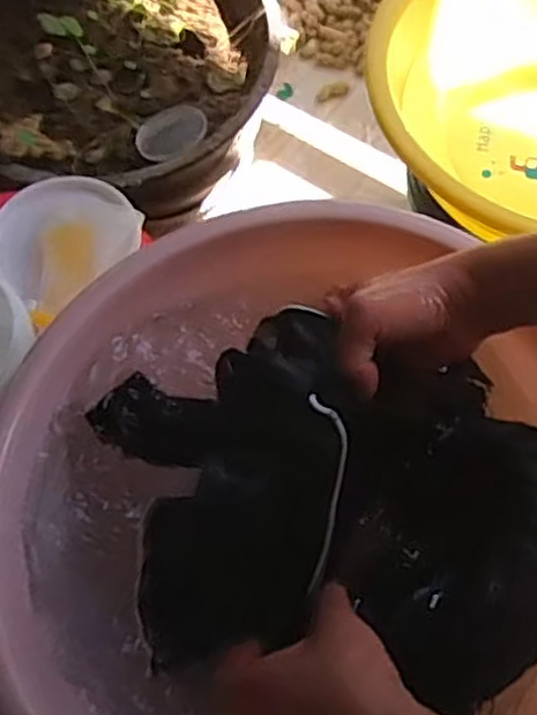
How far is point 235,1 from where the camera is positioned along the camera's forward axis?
81.8 cm

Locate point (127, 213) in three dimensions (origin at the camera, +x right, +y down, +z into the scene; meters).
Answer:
(-0.121, -0.126, 0.681)

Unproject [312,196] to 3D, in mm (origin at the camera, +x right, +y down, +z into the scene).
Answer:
(54, -199, 938)

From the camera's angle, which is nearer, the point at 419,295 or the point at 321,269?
the point at 419,295

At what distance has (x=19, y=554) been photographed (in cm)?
47.0

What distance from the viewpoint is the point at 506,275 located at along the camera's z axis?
1.271ft

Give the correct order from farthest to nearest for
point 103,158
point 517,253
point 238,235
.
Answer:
point 103,158
point 238,235
point 517,253

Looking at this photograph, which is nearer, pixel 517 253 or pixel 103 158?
pixel 517 253

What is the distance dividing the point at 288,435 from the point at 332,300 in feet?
0.326

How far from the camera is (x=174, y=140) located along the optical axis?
29.77 inches

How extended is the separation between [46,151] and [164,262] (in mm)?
296

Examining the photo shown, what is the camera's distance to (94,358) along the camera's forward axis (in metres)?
0.523

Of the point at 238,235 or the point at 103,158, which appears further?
the point at 103,158

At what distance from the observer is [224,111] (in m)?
0.782

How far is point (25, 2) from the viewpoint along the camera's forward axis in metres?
0.823

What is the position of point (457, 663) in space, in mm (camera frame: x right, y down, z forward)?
(108, 171, 450)

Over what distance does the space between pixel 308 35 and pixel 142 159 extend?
1.284 feet

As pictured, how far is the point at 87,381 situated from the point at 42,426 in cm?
3.9

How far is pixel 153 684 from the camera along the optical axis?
46.5 centimetres

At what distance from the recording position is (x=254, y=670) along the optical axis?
0.436 m

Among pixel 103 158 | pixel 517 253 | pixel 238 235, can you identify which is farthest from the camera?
pixel 103 158

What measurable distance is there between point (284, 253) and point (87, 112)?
1.211ft

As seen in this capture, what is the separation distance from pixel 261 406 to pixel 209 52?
1.587 ft
